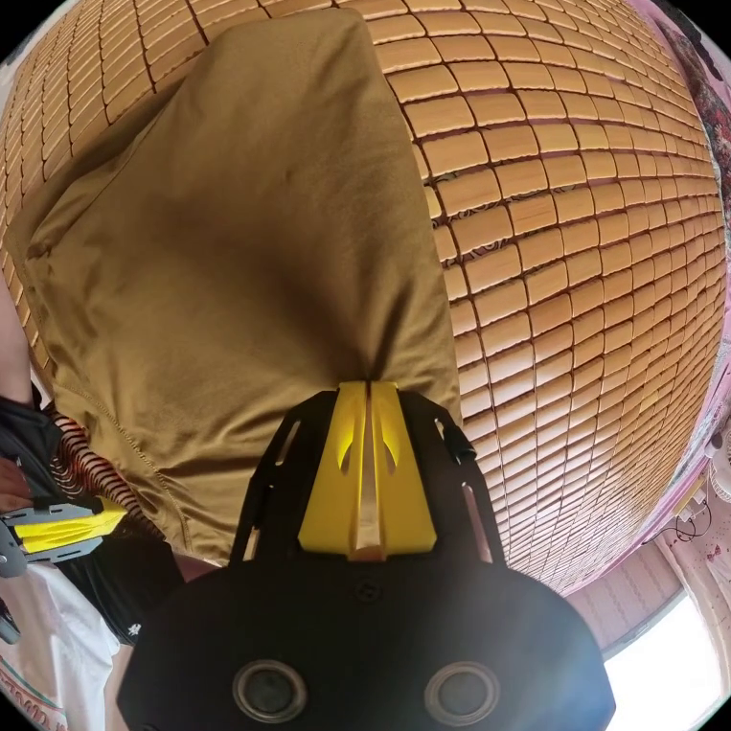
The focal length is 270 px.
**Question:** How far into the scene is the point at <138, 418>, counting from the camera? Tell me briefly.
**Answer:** The point at <138, 418> appears at a camera distance of 15.8 centimeters.

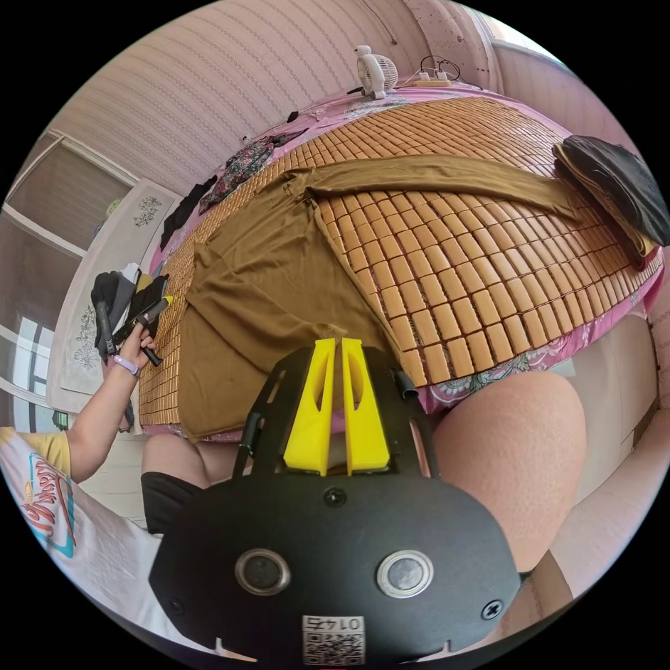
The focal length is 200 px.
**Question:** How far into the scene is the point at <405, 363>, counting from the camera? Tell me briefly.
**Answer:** The point at <405, 363> appears at a camera distance of 22.1 centimeters.

